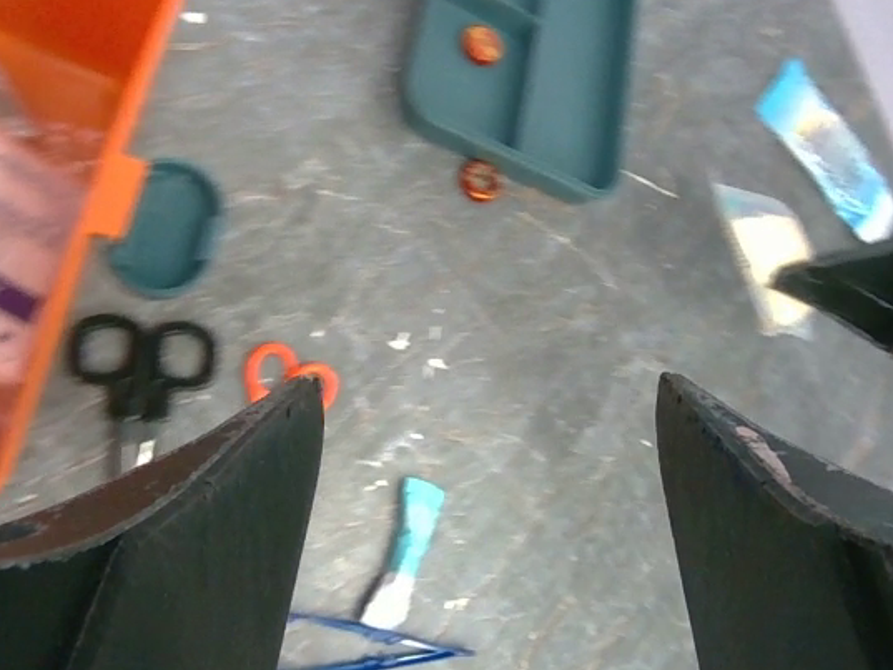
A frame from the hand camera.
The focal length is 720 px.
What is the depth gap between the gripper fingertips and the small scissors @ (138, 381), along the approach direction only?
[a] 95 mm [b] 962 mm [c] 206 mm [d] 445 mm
[a]
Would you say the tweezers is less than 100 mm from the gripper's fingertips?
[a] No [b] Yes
[a]
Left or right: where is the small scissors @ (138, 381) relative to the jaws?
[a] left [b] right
[a]
